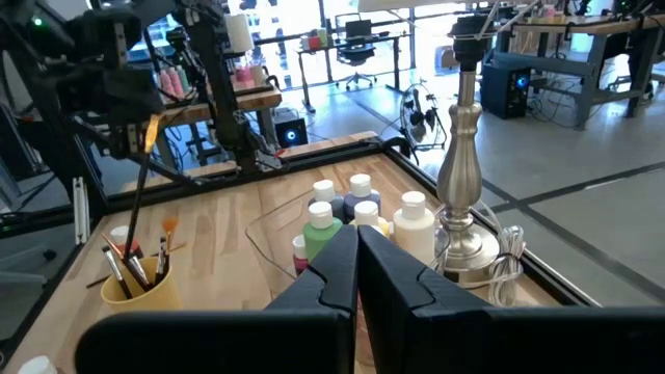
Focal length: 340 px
In camera coordinates, the surface at (x=244, y=216) has a depth of 28.6 inches.
Looking through the camera, the surface at (x=330, y=127) is about 134.4 inches away.
The depth of the surface at (x=204, y=53) is 28.0 inches.
Seen from the camera, the surface at (x=98, y=204) lies at a depth of 30.6 inches.
From the viewpoint of this photo, the surface at (x=569, y=98) is 126.2 inches away.
Of the two, the surface at (x=592, y=236) and the surface at (x=420, y=256), the farther is the surface at (x=592, y=236).
